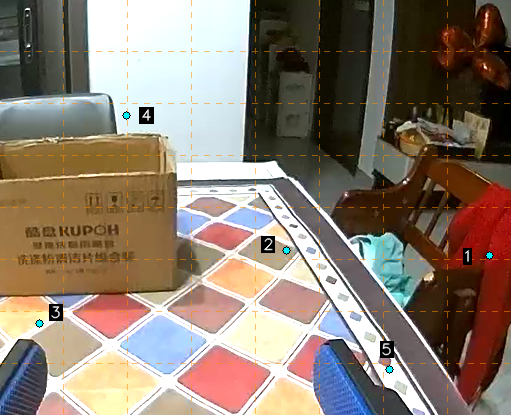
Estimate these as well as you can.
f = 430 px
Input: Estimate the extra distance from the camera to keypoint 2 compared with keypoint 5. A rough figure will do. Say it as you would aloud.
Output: Twenty-one centimetres
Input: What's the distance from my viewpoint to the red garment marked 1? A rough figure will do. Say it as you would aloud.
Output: Sixty-seven centimetres
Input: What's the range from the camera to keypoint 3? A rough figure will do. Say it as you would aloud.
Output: Forty-one centimetres
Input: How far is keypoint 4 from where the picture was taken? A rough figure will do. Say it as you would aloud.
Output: One hundred fifty-four centimetres
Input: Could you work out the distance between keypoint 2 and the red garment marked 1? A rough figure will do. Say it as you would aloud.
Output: Thirty-seven centimetres
